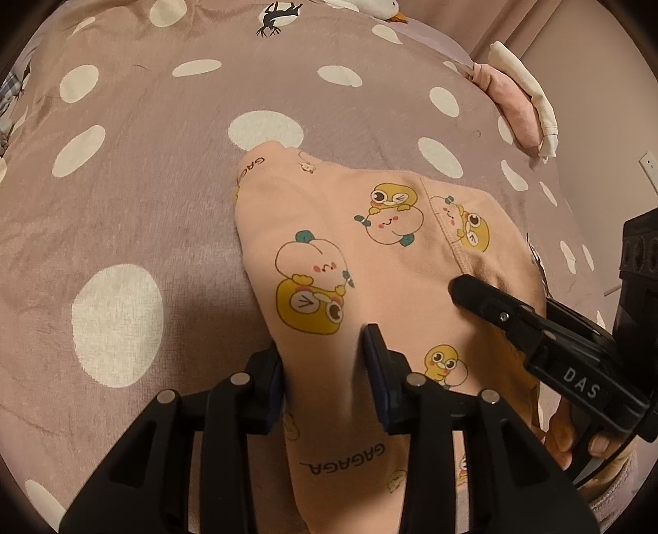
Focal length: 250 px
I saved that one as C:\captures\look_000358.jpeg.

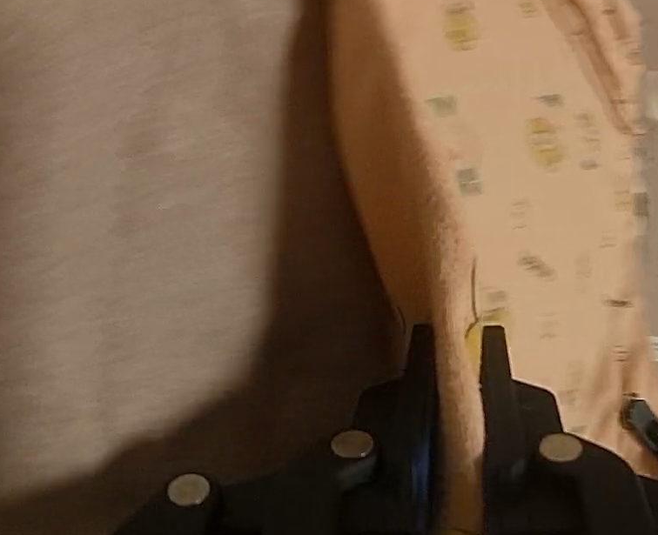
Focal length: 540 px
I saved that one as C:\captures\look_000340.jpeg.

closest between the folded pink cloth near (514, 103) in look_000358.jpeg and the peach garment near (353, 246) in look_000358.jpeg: The peach garment
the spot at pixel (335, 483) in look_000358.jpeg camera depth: 7.6 centimetres
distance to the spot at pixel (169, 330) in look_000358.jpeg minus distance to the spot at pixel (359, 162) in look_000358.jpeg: -10.1 centimetres
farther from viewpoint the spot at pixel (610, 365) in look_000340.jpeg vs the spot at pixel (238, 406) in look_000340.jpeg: The spot at pixel (610, 365) in look_000340.jpeg
